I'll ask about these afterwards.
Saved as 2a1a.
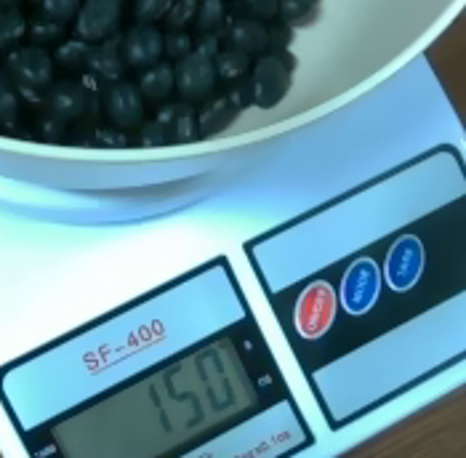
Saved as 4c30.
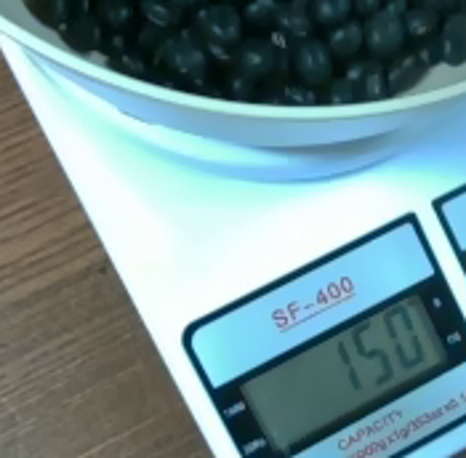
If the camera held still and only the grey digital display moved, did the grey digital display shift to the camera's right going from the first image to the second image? yes
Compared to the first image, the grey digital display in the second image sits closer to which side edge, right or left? right
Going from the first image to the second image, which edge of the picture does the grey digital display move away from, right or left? left
